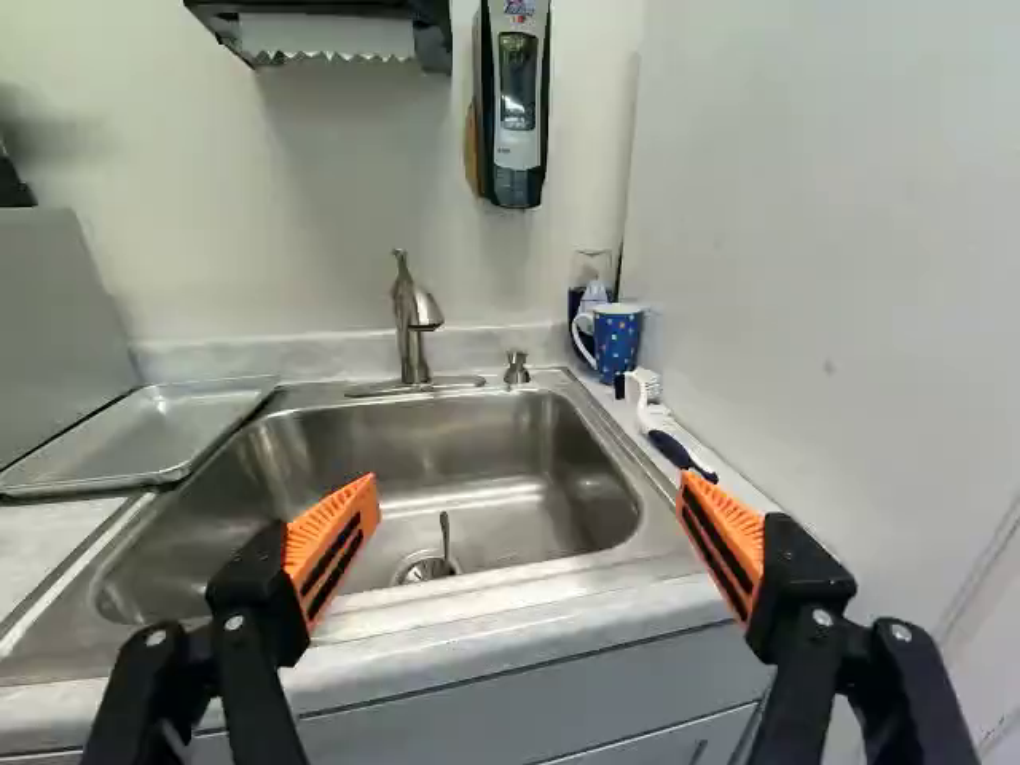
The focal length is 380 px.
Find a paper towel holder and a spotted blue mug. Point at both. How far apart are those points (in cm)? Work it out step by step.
Paper towel holder: pixel (271, 32), depth ≈ 43.4 cm
Spotted blue mug: pixel (614, 322), depth ≈ 67.3 cm
Difference across the image ≈ 54.5 cm
Depth difference = 67.3 - 43.4 = 23.9 cm
Straight-line distance = √(difference across the image² + depth difference²) = √(54.5² + 23.9²) = 59.5 cm
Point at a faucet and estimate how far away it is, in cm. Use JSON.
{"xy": [416, 309], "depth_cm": 48.7}
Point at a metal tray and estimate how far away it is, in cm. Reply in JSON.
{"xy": [150, 437], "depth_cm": 55.6}
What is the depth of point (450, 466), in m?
0.729
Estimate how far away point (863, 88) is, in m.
0.296
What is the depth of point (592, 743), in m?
0.362
